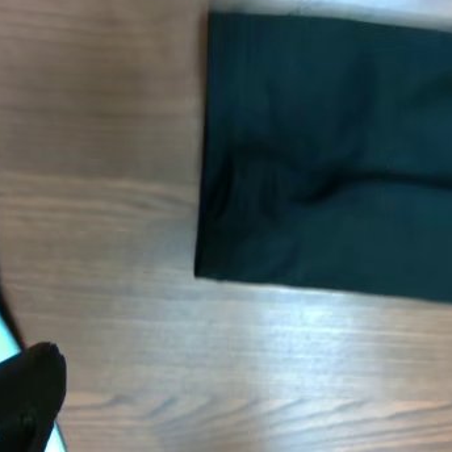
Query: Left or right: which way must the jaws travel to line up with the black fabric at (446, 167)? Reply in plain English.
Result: Relative to the end effector, the black fabric at (446, 167) falls on the right.
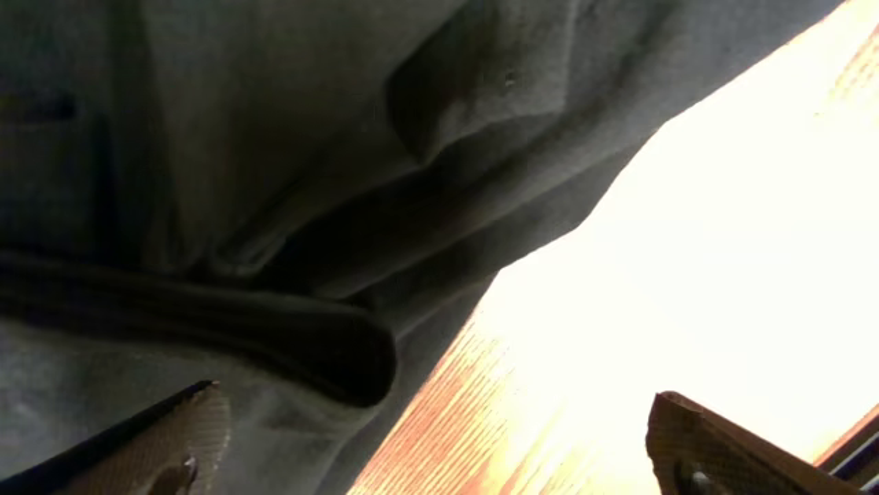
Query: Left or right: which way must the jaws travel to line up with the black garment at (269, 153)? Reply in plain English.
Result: Relative to the end effector, the black garment at (269, 153) falls on the left.
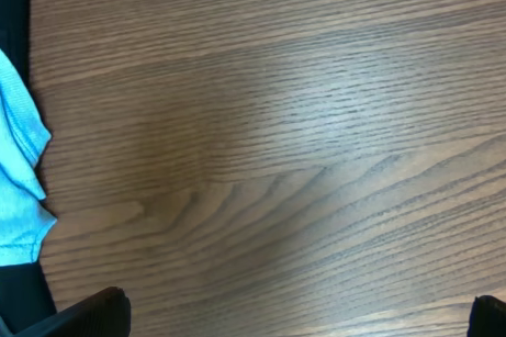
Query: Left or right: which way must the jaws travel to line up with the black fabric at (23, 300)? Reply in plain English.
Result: Relative to the end effector, the black fabric at (23, 300) falls on the left.
